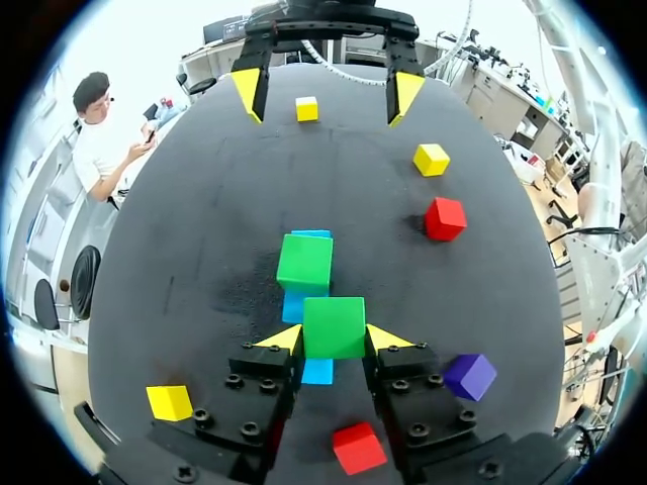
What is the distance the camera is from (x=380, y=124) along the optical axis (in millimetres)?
284

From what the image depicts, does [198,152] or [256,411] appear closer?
[256,411]

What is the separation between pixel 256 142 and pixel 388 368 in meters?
0.300

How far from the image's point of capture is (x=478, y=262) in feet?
0.621

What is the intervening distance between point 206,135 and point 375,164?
0.919 feet

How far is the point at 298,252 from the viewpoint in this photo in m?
0.126

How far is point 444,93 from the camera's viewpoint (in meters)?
0.384

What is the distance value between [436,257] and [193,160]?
0.345 meters

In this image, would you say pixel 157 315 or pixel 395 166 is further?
pixel 395 166

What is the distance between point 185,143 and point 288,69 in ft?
1.186

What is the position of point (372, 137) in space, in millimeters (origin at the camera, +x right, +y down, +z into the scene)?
(55, -153, 266)

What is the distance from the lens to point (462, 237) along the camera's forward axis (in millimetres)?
201

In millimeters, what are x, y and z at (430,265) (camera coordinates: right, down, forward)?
(92, 17, 187)

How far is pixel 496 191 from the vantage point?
0.238 m

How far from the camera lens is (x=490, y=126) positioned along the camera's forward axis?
48.33 inches

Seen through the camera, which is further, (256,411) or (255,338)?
(255,338)

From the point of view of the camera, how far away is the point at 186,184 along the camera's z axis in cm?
22.8

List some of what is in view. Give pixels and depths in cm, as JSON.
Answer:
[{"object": "held green cube", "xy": [334, 325], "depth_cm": 10.0}]
